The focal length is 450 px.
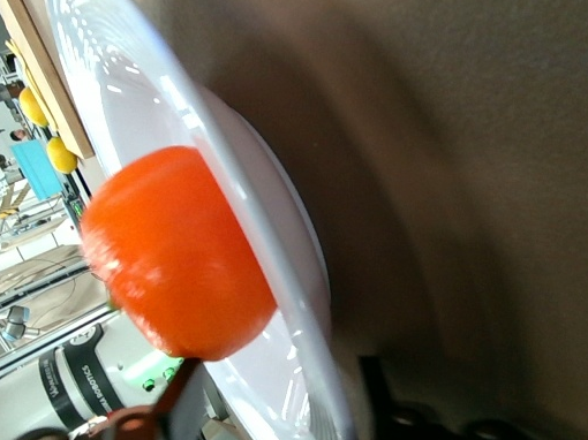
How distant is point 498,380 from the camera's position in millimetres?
100

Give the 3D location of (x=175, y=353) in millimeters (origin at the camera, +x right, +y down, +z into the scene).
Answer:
(-38, 43, 147)

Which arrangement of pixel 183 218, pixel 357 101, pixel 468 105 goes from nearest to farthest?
pixel 468 105 < pixel 357 101 < pixel 183 218

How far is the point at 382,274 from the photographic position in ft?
0.402

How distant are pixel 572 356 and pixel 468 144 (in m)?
0.043

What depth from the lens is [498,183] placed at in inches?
3.02

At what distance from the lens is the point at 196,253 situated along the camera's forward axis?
5.14 inches

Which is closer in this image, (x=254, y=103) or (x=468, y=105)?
(x=468, y=105)

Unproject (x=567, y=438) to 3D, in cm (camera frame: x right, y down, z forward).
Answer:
(5.6, 4.5, 8.9)

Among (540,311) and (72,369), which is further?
(72,369)

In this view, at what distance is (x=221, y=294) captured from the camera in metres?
0.134

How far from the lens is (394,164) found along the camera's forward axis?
0.322 ft

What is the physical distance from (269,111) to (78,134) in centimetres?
58.4

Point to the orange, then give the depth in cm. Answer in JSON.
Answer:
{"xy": [176, 250], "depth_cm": 13.0}

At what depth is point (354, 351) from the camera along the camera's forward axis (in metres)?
0.162

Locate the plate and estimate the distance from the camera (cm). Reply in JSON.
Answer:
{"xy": [114, 84], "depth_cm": 18.6}

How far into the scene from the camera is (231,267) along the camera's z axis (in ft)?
0.435

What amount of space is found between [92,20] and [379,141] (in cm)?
11.0

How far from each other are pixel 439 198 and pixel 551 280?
0.026 meters
